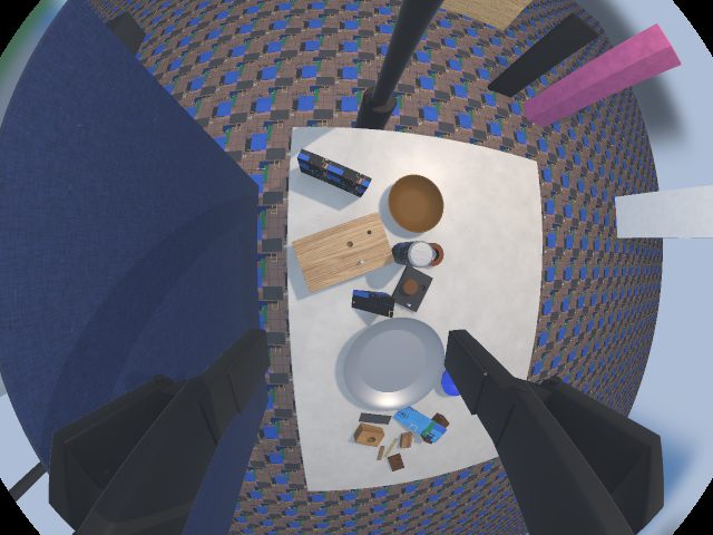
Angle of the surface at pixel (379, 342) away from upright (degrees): 89
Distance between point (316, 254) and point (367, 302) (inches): 6
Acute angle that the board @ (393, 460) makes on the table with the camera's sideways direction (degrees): 74
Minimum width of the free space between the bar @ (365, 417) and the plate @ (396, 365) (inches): 2
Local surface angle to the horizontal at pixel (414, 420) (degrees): 21
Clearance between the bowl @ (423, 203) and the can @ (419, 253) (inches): 1
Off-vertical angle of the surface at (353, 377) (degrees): 58
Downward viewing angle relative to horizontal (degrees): 82
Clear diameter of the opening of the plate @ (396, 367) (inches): 10
